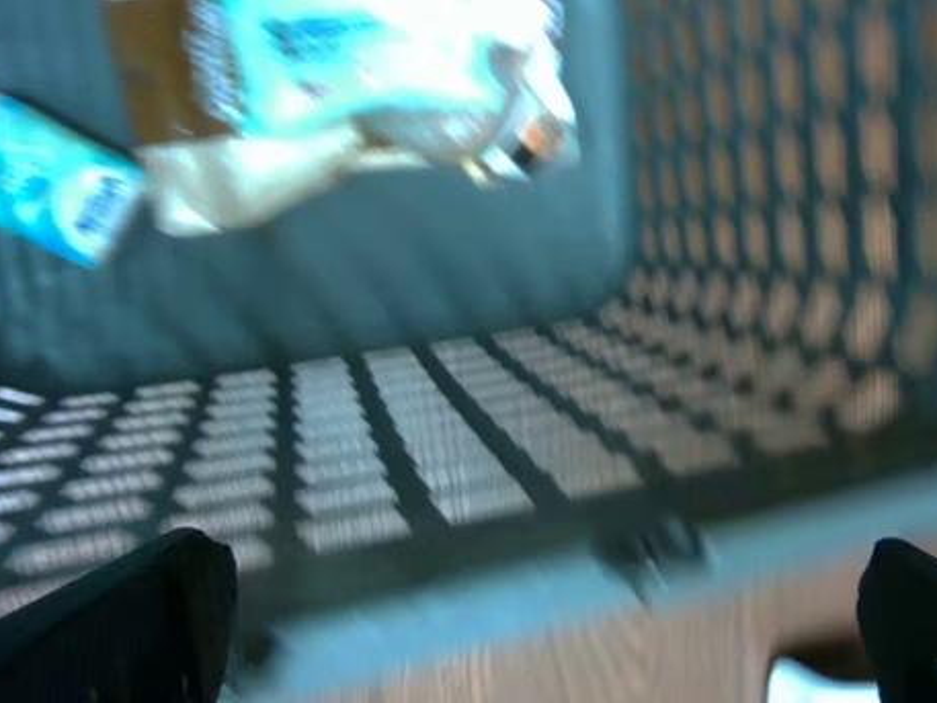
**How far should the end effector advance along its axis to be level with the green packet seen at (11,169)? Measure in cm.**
21.8 centimeters

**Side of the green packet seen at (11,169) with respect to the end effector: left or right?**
left

